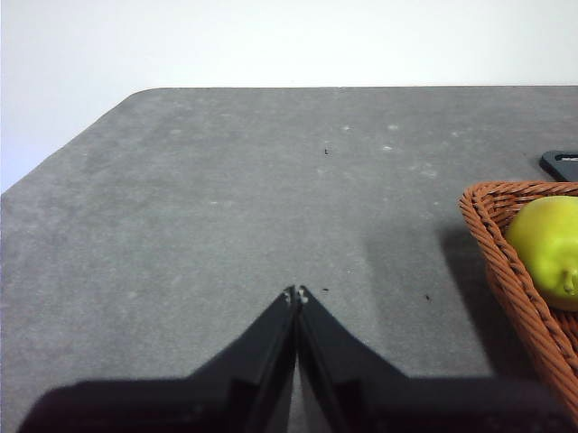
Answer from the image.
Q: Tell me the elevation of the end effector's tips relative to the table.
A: 11.5 centimetres
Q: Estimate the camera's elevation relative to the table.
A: 21.0 centimetres
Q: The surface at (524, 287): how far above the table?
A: 6.1 centimetres
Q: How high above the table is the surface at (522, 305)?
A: 6.0 centimetres
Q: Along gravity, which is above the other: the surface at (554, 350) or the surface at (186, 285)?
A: the surface at (554, 350)
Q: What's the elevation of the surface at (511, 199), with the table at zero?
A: 5.4 centimetres
